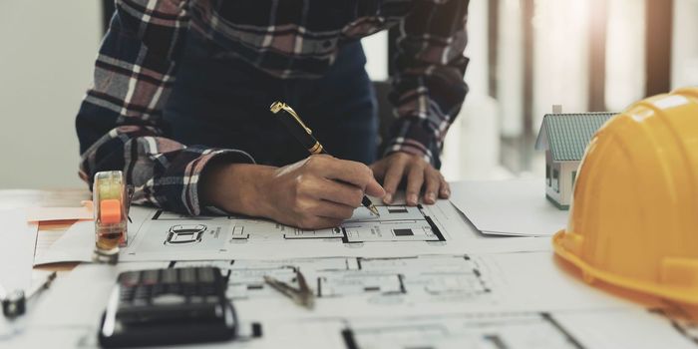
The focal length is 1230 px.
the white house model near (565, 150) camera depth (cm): 124.2
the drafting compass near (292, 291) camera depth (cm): 95.9
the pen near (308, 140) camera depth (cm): 122.2
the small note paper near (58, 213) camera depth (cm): 125.9
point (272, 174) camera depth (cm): 122.1
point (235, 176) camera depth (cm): 123.9
